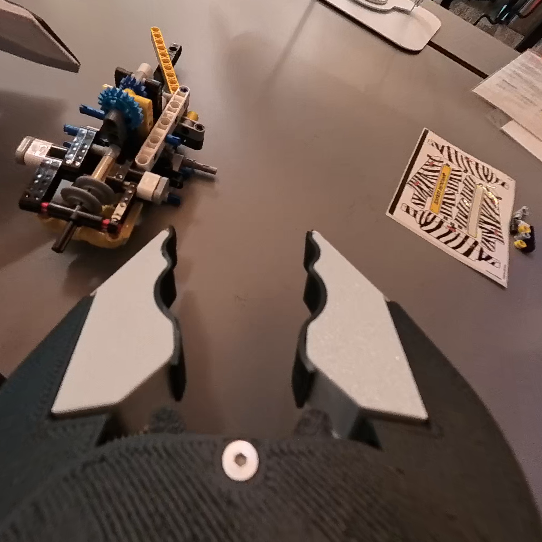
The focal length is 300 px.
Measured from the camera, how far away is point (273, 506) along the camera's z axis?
0.154 feet

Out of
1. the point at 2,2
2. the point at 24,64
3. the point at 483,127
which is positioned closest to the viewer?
the point at 2,2

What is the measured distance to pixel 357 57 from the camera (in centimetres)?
34.8

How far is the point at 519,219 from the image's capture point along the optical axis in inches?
11.37

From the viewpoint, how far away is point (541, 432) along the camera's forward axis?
20.2 centimetres

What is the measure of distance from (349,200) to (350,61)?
8.38 inches

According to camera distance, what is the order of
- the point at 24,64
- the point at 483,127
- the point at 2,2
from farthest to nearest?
the point at 483,127
the point at 24,64
the point at 2,2

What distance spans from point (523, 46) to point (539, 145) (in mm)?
1693

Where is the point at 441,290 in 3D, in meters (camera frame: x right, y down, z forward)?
(0.120, 0.013, 0.228)

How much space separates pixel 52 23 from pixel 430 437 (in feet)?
1.173

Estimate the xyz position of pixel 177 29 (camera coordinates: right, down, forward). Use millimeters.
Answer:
(-92, -235, 268)

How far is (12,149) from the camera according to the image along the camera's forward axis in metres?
0.164

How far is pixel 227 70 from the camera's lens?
264 mm

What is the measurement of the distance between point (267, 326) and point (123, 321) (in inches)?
4.04

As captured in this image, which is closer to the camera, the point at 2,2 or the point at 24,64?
the point at 2,2

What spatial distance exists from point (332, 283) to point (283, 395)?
0.283 ft

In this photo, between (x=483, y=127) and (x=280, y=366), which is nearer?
(x=280, y=366)

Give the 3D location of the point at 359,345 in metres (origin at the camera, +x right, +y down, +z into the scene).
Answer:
(0.022, 0.019, 0.079)

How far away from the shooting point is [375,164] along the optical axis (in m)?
0.269

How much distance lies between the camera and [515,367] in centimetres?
21.7

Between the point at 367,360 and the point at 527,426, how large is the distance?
0.636 ft

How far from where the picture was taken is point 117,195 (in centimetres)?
14.0
